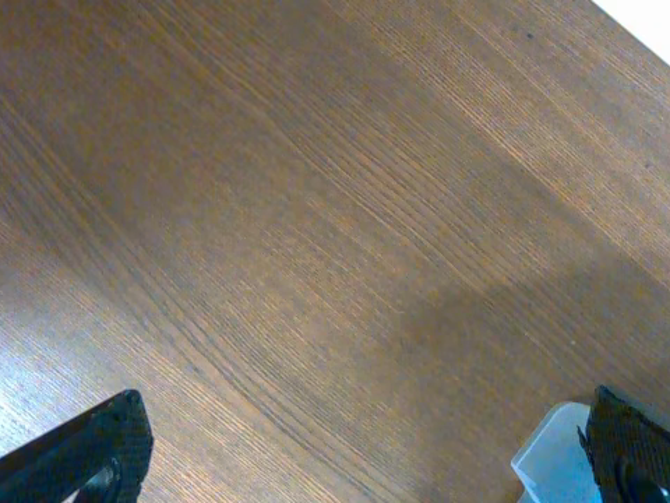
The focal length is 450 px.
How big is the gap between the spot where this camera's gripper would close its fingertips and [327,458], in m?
0.262

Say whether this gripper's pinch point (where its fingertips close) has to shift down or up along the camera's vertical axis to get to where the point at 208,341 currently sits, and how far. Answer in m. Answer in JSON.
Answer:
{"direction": "down", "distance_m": 0.031}

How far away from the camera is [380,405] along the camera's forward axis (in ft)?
1.088

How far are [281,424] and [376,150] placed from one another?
215mm

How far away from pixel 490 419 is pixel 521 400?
28 millimetres

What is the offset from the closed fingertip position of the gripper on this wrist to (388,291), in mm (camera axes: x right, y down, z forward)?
(34, -4, 244)

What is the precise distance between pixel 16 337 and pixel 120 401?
1.026 ft

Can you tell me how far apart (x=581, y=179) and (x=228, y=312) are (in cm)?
29.1

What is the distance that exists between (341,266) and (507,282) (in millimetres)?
128

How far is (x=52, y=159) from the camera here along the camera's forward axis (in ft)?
1.150

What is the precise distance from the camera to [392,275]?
339 millimetres

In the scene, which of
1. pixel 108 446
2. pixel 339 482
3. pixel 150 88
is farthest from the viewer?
pixel 150 88

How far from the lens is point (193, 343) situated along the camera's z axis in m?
0.338

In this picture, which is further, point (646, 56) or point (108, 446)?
point (646, 56)

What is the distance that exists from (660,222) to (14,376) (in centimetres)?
49.9

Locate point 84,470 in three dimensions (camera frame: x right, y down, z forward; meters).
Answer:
(-0.041, 0.036, 0.077)

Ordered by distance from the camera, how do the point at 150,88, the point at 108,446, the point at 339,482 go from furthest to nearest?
the point at 150,88
the point at 339,482
the point at 108,446

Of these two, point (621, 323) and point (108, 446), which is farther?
point (621, 323)

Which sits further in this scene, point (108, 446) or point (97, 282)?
point (97, 282)

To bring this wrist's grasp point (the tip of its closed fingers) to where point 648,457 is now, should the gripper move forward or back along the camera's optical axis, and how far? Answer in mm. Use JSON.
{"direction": "back", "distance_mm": 24}

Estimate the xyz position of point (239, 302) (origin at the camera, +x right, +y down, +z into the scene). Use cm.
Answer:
(-6.9, 3.7, 34.0)

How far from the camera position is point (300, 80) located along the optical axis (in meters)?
0.353

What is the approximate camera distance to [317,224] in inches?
13.53

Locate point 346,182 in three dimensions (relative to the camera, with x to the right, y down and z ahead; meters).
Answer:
(0.010, -0.053, 0.346)

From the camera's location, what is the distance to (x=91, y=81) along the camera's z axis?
1.166 ft

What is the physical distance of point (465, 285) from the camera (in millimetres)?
338

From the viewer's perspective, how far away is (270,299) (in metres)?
0.340
